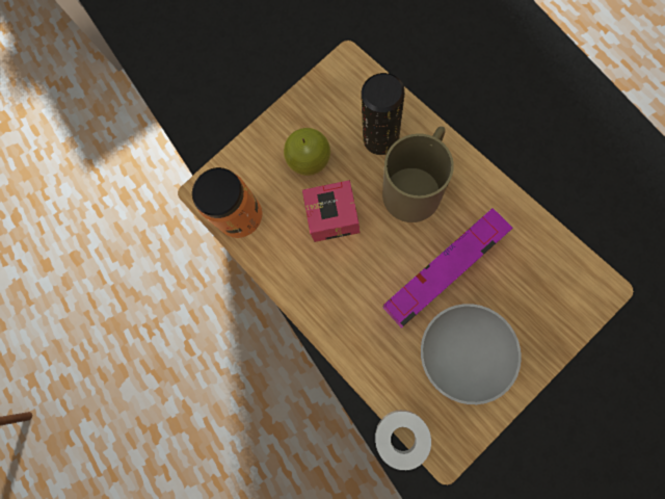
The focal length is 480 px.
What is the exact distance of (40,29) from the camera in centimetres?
192.3

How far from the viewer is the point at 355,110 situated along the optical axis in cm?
71.7

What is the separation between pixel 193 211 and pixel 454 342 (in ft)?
1.360

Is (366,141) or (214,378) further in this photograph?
(214,378)

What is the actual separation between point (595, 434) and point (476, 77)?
51.6 cm

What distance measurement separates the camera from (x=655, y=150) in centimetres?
66.8

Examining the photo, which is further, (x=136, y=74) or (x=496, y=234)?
(x=136, y=74)

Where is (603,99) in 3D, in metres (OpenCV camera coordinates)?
(0.393, -0.218, 0.690)

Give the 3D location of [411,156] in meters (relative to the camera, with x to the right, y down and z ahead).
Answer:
(0.108, -0.126, 0.645)

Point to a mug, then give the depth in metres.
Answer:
(417, 176), 0.682 metres

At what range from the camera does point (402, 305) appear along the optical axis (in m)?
0.606

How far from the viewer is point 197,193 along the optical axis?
58.9cm

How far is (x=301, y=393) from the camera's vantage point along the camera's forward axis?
1535 millimetres

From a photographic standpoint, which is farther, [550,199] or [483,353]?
[550,199]

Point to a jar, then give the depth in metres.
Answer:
[227,202], 0.584 metres

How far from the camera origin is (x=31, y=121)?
1834mm

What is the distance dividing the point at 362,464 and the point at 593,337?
104.6 centimetres

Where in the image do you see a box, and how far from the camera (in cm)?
[447,267], 61.2 cm

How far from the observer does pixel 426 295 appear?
1.990 feet

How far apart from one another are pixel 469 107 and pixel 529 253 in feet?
0.760
